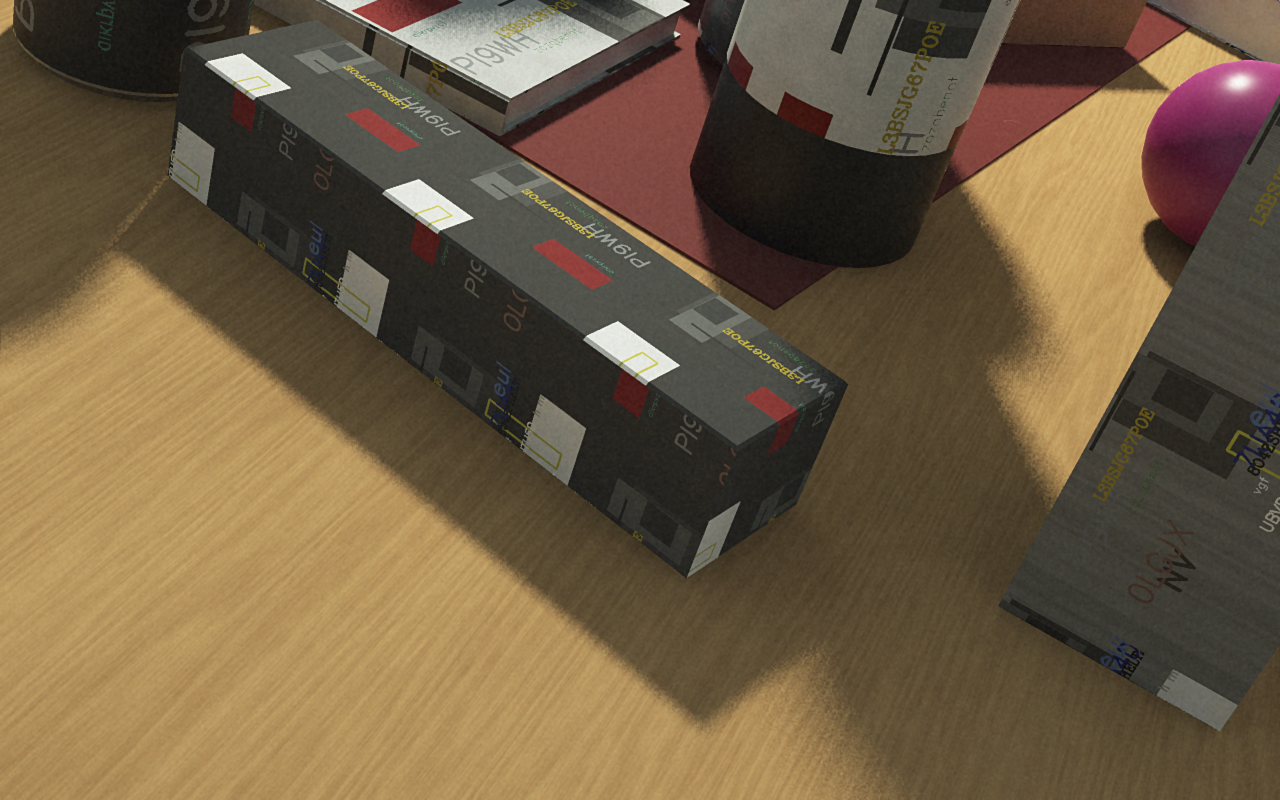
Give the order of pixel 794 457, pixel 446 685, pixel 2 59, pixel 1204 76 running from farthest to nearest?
1. pixel 1204 76
2. pixel 2 59
3. pixel 794 457
4. pixel 446 685

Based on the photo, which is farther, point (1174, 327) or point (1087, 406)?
point (1087, 406)

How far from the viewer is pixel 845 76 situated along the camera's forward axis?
48.5 cm

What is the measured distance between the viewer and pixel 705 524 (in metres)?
0.382

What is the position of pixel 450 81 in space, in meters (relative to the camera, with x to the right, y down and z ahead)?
(-0.058, -0.098, 0.529)

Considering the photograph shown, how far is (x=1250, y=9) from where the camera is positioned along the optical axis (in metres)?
0.771

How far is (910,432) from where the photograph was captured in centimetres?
46.4

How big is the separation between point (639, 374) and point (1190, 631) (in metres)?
0.139

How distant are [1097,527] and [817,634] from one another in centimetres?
6.8

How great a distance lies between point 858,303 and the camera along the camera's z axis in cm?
51.1

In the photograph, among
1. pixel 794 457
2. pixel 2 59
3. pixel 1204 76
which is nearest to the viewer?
pixel 794 457

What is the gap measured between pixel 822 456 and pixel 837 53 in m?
0.119

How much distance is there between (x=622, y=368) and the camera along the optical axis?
1.253ft

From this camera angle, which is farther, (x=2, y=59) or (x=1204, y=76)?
(x=1204, y=76)

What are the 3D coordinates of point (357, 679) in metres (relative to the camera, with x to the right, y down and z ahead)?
(-0.056, 0.055, 0.341)

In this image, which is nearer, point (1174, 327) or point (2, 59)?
point (1174, 327)

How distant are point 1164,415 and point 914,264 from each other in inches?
6.87

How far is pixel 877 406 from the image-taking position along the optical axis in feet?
1.541

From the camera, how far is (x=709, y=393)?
1.253ft

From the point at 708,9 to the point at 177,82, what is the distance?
0.202 metres

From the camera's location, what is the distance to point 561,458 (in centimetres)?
40.3

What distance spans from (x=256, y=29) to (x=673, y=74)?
14.3cm

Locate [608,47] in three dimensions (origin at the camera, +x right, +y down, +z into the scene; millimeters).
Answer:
(-10, -117, 570)
